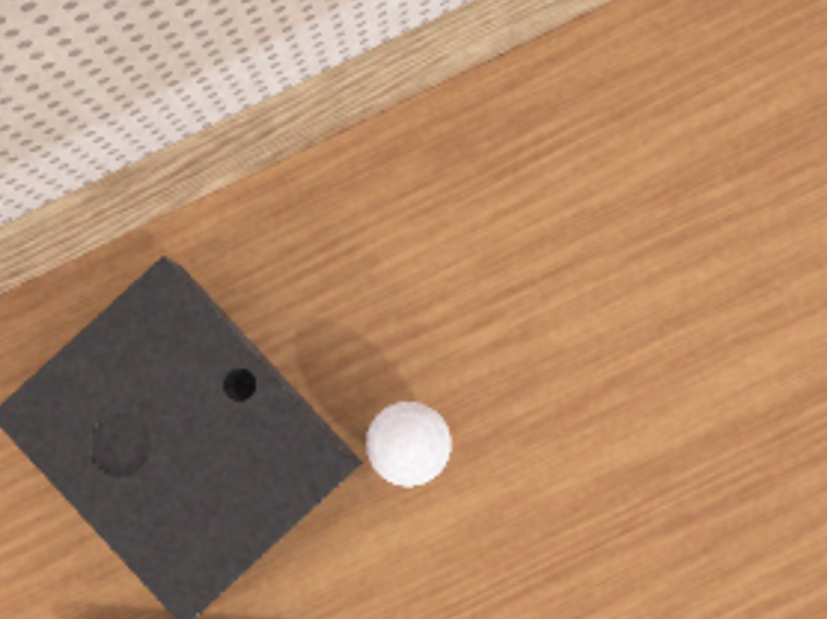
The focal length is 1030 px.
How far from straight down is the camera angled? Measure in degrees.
6°.

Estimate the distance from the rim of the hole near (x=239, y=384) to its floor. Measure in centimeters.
3 cm.

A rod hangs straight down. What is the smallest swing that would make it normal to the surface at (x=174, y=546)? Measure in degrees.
0°.

